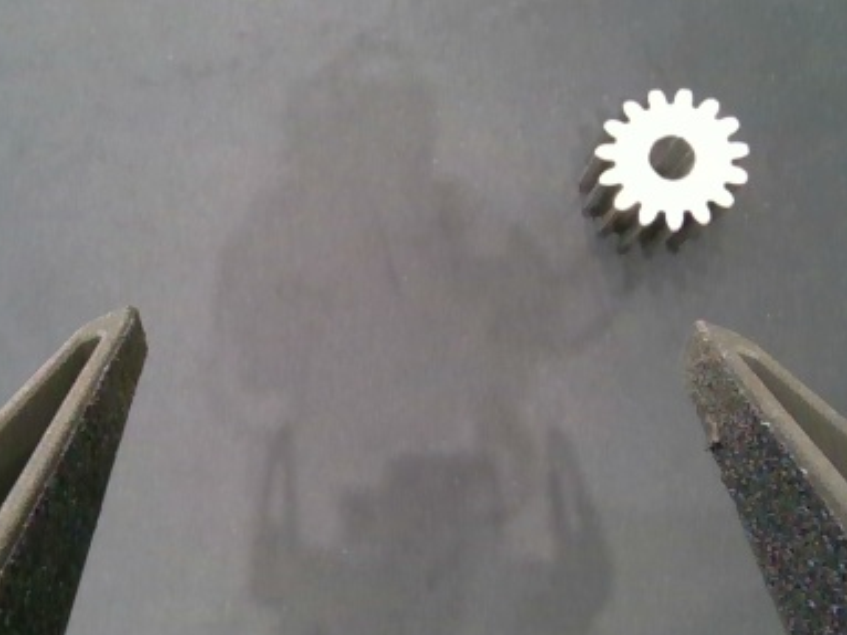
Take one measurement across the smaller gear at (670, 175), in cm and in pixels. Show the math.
Physical span ≈ 4.7 cm
Endpoints: (609, 120), (711, 212)
Apparent span = √((711 − 609)² + (212 − 120)²) = 137 px
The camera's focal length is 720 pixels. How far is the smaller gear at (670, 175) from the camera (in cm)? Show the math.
Distance = focal length × physical span / apparent span = 720 × 4.7 / 137 = 24.7 cm
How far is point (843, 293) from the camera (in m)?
0.264
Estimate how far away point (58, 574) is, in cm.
8.8
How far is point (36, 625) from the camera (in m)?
0.082
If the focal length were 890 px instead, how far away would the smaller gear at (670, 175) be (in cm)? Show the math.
Distance = focal length × physical span / apparent span = 890 × 4.7 / 137 = 30.5 cm
